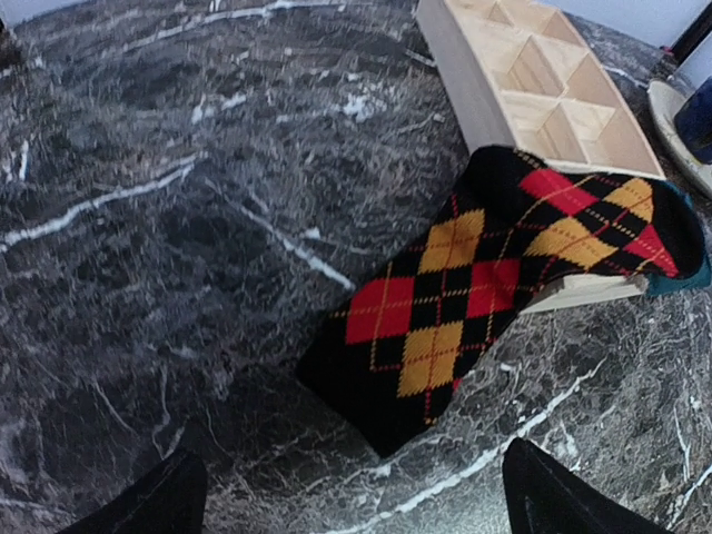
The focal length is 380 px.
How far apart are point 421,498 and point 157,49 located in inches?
15.29

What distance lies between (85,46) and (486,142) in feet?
1.222

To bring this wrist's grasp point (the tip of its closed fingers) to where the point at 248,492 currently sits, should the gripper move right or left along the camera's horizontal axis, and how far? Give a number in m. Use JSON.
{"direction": "left", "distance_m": 0.052}

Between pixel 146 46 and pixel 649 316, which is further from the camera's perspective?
pixel 146 46

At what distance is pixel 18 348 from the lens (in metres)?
0.171

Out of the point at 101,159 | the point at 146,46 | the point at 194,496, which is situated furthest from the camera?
the point at 146,46

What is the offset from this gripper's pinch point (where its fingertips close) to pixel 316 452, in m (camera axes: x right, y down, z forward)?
(-0.018, 0.043, 0.091)

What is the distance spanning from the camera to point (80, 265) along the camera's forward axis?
0.196 metres

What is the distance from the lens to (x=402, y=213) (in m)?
0.239

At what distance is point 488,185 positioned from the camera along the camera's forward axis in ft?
0.684

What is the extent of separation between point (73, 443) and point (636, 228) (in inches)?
13.80

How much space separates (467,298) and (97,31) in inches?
16.26

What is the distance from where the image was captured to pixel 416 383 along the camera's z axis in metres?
0.191

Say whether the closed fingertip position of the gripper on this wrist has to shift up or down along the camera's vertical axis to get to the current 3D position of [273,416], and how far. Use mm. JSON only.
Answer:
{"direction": "down", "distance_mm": 24}

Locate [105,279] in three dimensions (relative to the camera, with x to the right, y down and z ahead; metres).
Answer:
(-0.143, 0.007, 0.196)

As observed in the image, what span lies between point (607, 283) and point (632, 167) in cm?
15.6

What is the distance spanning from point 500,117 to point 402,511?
241 mm

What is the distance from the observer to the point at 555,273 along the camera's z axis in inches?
6.77

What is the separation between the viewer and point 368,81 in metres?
0.280

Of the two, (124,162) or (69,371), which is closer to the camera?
(69,371)

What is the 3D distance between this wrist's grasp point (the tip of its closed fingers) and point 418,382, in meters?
0.107

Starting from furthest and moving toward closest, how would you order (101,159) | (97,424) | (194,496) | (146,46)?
(146,46) > (101,159) > (97,424) > (194,496)

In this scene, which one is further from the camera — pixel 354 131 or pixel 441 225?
pixel 354 131

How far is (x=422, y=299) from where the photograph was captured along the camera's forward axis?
8.39 inches

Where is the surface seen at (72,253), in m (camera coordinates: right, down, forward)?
(-0.172, -0.010, 0.198)

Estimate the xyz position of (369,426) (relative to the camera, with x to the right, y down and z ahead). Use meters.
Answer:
(0.012, 0.081, 0.185)

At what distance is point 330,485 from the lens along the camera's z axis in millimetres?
175
